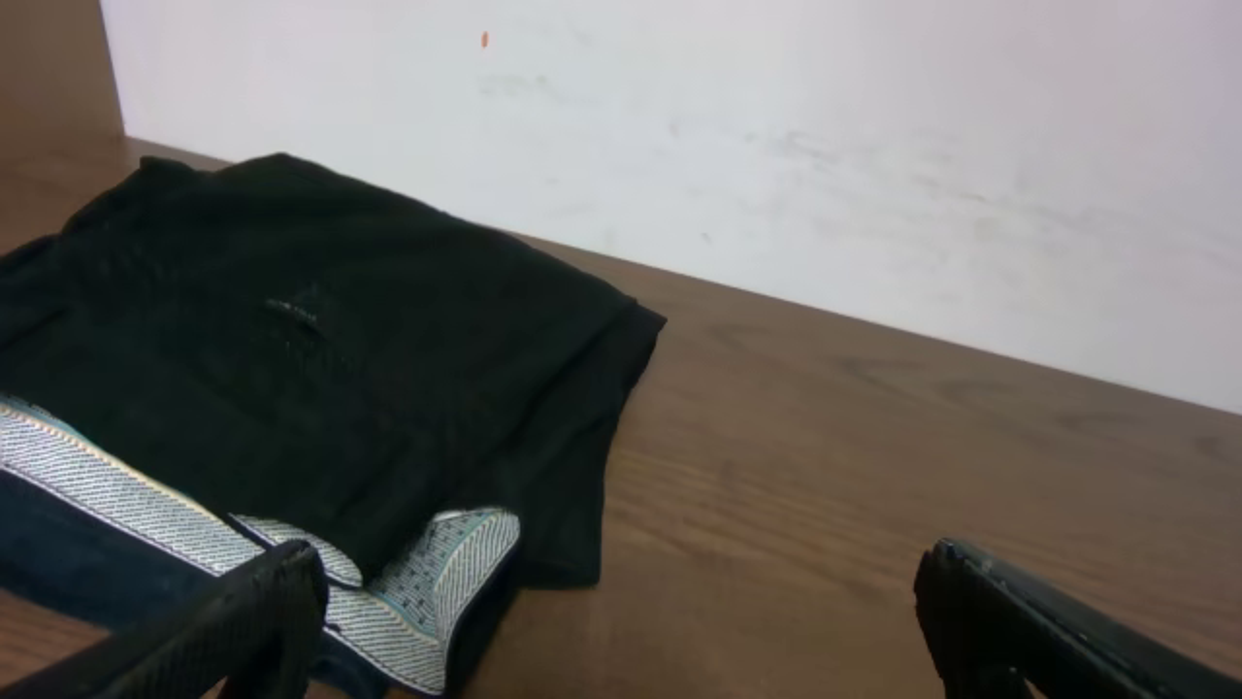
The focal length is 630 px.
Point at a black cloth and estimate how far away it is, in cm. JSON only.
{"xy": [317, 348], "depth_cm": 28.1}
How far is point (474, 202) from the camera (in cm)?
61.1
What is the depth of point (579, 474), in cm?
31.3
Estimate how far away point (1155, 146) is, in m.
0.51
